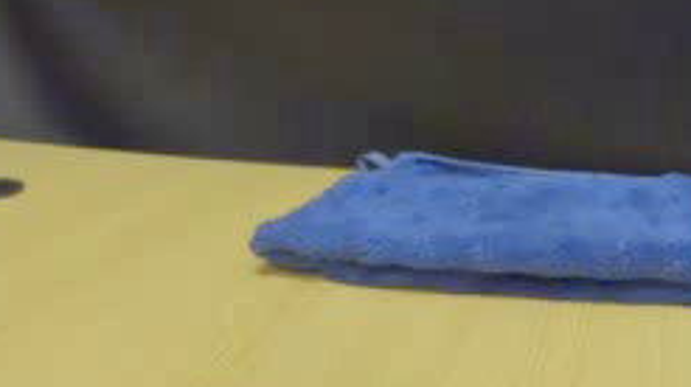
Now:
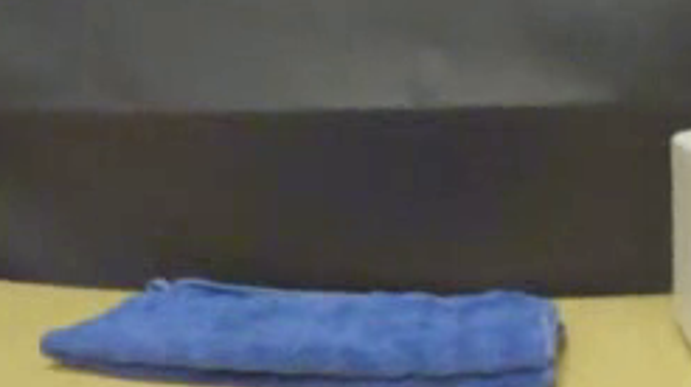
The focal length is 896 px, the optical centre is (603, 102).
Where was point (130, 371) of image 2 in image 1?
[383, 276]
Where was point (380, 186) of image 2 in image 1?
[659, 51]
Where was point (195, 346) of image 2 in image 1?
[473, 242]
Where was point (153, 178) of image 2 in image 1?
[365, 32]
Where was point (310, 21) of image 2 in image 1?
out of view
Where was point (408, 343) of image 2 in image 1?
out of view
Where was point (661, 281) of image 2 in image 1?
out of view
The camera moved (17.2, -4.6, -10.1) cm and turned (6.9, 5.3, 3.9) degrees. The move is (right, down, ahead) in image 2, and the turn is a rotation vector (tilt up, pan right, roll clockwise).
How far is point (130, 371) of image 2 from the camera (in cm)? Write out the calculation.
Match in image 1: (383, 276)
Lens distortion: too large to triangulate
Depth ~ 52.5 cm
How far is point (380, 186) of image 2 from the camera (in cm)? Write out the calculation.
Match in image 1: (659, 51)
Lens distortion: too large to triangulate
Depth ~ 75.1 cm
